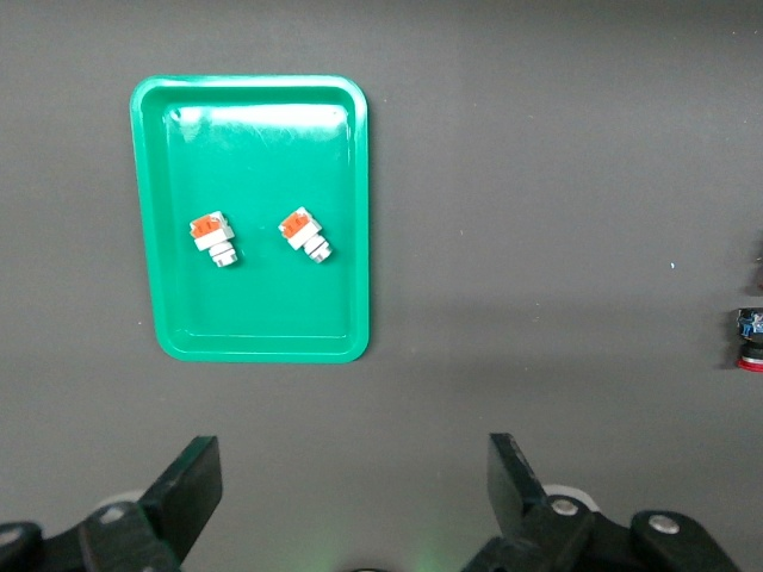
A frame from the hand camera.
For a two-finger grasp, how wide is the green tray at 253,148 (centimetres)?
~26.3 centimetres
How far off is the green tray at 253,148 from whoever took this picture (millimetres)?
~541 millimetres
